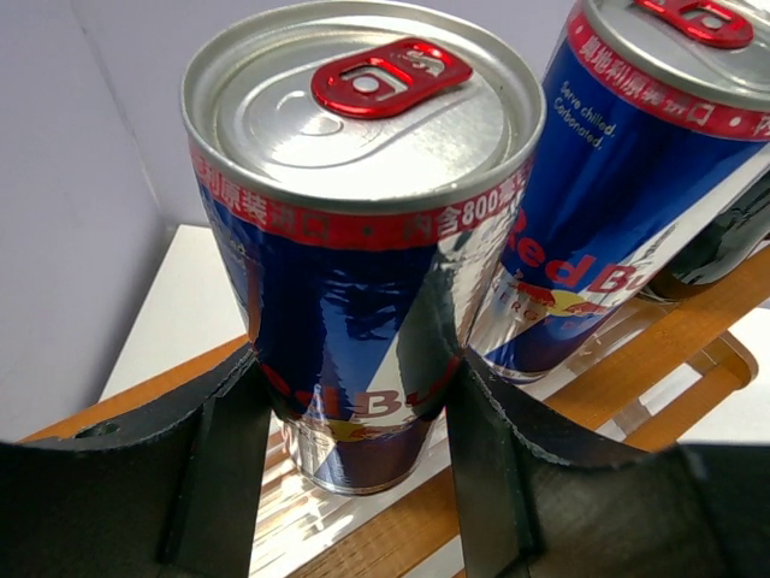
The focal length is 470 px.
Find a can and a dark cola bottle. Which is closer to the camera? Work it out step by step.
Can: at (365, 133), depth: about 6.4 cm
Dark cola bottle: at (723, 246), depth: about 18.8 cm
Compare the depths: 6.4 < 18.8
Closer to the camera: can
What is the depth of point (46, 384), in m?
0.398
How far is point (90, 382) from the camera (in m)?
0.465
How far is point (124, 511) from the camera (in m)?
0.059
